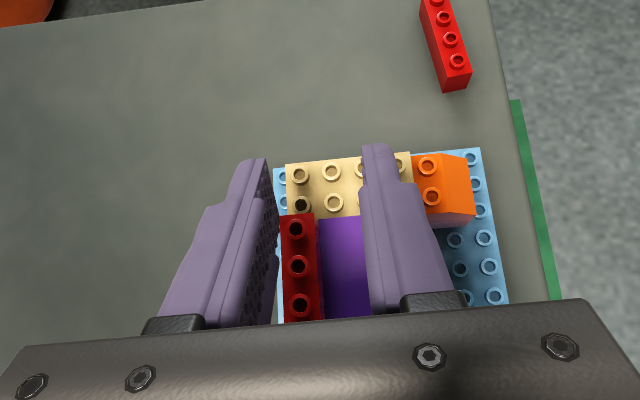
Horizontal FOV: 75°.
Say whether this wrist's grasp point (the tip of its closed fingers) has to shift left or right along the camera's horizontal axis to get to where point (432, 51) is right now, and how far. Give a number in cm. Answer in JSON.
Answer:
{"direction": "right", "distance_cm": 7.4}

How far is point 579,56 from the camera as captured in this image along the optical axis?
3.547 feet

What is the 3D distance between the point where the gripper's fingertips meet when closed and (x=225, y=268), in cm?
6.3

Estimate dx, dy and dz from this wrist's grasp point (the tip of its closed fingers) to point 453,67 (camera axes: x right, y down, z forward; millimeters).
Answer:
(81, -74, 97)

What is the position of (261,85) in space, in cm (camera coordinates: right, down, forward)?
(-4.0, -7.9, 28.7)

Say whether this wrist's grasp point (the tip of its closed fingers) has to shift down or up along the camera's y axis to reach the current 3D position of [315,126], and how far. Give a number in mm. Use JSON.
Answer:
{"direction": "up", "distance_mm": 43}

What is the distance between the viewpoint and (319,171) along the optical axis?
21.0cm

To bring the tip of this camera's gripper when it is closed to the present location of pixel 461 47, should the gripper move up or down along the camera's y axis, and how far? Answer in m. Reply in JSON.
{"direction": "up", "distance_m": 0.088}

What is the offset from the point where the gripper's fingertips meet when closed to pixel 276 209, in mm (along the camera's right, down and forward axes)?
(-15, 9, -1)

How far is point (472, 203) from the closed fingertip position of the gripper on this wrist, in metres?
0.100

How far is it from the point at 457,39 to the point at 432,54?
2.3 centimetres

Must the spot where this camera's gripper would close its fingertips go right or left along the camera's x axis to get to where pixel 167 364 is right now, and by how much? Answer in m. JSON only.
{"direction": "left", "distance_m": 0.023}

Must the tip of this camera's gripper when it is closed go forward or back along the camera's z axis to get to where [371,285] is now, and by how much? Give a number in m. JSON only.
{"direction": "back", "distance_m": 0.065}

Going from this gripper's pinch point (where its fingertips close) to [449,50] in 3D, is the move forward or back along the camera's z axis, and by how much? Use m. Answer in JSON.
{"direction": "forward", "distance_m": 0.103}

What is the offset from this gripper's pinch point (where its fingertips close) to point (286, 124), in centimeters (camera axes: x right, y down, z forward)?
(-2.2, -4.5, 12.3)

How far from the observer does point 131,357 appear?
0.219ft

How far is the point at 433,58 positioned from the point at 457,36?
2.3 centimetres

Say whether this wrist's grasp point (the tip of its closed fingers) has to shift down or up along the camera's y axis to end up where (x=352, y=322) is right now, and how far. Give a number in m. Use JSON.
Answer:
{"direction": "down", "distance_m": 0.025}

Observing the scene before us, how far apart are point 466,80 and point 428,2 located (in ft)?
0.189

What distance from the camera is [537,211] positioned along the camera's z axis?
98.5cm
